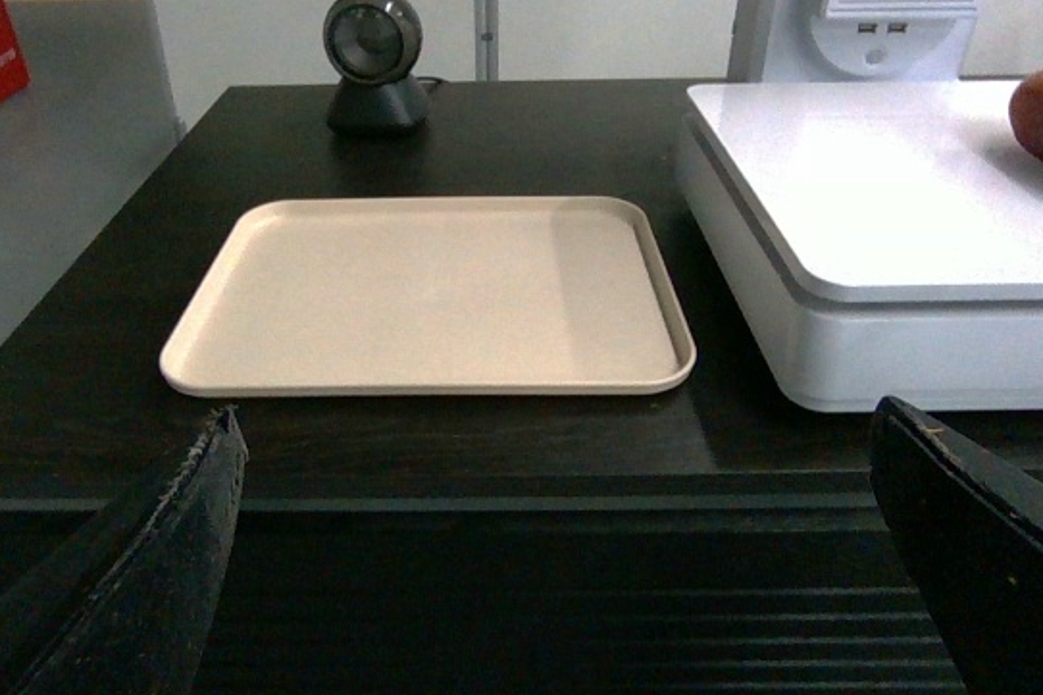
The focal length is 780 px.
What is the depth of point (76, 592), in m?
0.068
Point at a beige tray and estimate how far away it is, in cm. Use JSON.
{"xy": [335, 297], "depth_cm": 50.9}
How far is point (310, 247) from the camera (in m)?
0.564
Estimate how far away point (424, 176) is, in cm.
66.4
